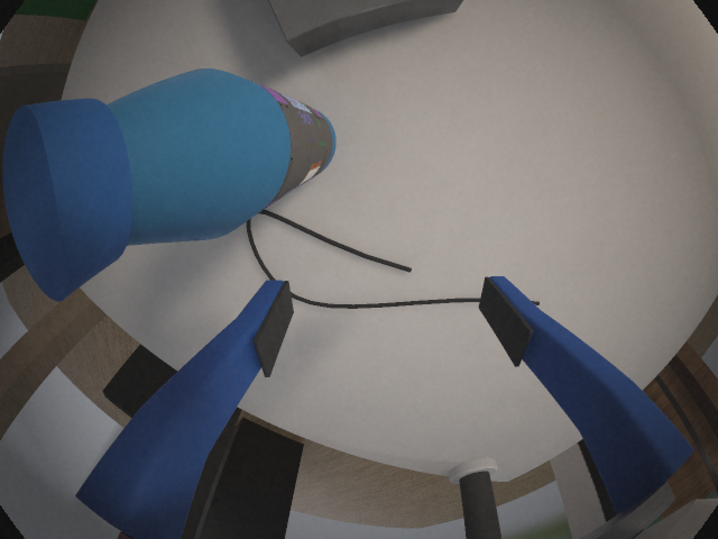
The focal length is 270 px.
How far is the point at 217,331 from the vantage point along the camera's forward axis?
0.232 meters

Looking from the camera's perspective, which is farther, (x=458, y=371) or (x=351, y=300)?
(x=458, y=371)

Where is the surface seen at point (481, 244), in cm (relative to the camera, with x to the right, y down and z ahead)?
(8.7, -1.8, 17.5)

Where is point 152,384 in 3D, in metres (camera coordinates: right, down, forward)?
(-1.062, 0.590, 0.990)

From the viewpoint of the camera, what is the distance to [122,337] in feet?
3.994

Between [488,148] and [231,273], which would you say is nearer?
[488,148]

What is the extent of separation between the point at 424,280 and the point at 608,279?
7.66 inches

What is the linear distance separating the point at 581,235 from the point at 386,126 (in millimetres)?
176

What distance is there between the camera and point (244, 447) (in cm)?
125.9

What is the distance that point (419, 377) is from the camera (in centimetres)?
24.1

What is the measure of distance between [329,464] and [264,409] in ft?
6.313

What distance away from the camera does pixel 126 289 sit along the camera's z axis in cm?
22.0

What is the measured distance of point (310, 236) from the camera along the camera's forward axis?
0.181 metres

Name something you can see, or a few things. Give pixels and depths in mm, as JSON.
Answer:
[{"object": "bottle", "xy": [176, 163], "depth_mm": 35}]

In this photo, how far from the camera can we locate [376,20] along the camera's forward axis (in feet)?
0.337

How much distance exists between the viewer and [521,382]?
244 mm

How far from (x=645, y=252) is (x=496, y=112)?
0.744 ft

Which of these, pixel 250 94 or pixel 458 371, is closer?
pixel 250 94
